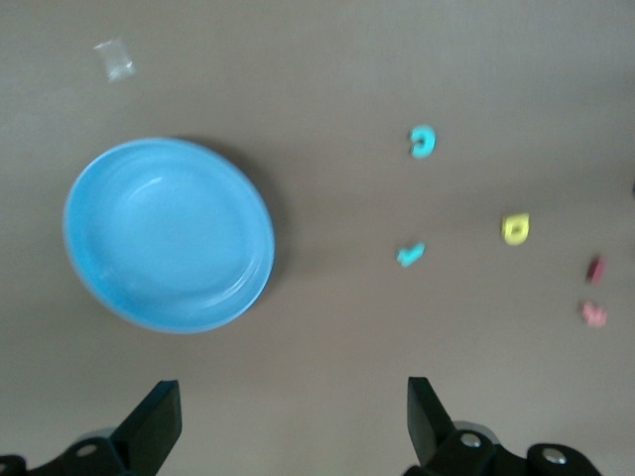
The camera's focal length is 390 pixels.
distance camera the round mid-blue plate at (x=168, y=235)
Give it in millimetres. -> 389 millimetres
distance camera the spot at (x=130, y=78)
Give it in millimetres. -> 339 millimetres
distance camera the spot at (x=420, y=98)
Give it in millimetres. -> 350 millimetres
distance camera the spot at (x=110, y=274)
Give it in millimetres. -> 393 millimetres
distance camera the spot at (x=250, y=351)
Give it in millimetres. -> 446 millimetres
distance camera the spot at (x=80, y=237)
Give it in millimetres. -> 370 millimetres
